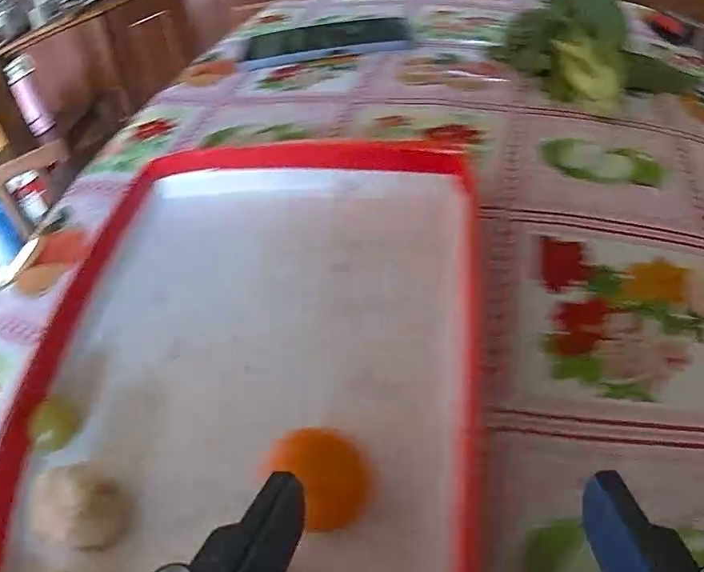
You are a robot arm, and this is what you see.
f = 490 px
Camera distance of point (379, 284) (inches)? The camera is 9.2 inches from point (379, 284).
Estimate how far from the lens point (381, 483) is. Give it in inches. Somewhere near 6.7 inches.
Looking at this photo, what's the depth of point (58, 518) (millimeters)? I'd say 149 millimeters.
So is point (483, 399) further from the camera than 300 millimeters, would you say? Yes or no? No.
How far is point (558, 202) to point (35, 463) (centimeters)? ~30.6 centimeters
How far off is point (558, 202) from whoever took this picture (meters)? It's about 0.258 meters away.
